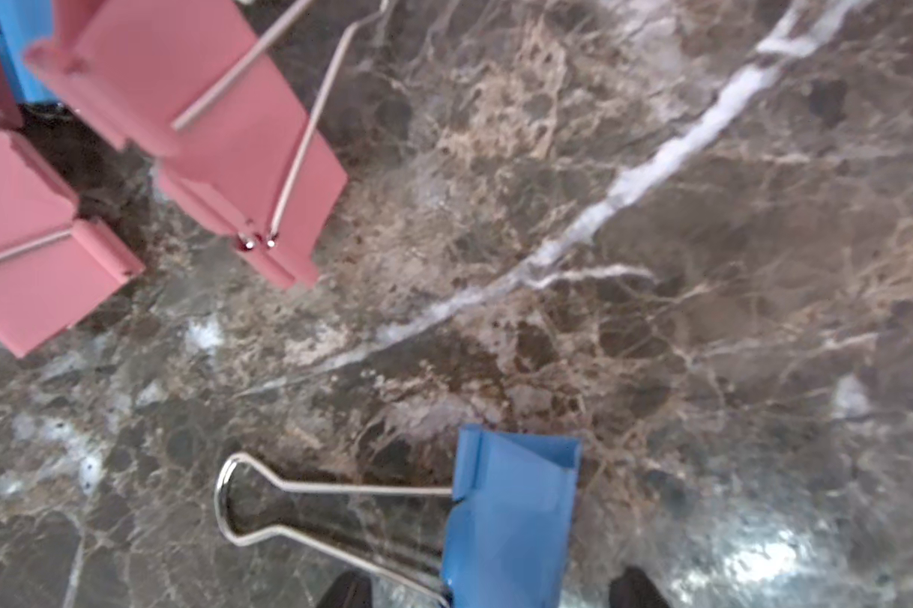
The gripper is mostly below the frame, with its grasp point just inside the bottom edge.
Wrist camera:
Operator check: the pink binder clip at <151, 52> left or right of TCP?
left
Report the distance the pink binder clip at <151, 52> lies ahead of the fingertips along the gripper's heading. (Unit: cm) Just the number.
1.1
Relative to the gripper, where exactly is the blue clip at <520, 570>: left/right, above/below, ahead/behind, in cm? Just the number. Count right and up and forward as positive.
(0.7, 0.4, 0.4)
